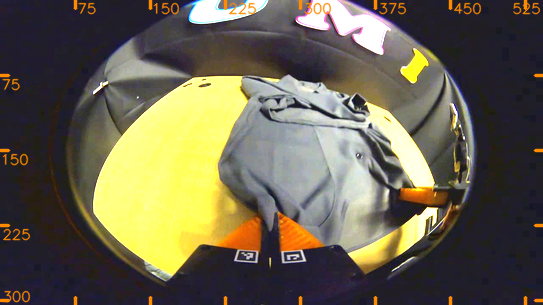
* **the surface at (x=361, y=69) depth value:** 33.4 cm
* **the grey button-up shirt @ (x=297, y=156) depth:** 22.3 cm
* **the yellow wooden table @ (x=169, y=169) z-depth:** 18.5 cm
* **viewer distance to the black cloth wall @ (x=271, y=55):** 37.4 cm
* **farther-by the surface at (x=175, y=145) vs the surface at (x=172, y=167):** 3.1 cm
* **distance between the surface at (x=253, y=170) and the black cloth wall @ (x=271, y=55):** 48.4 cm
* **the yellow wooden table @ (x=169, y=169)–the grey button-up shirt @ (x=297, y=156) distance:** 22.2 cm
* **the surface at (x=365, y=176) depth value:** 20.4 cm
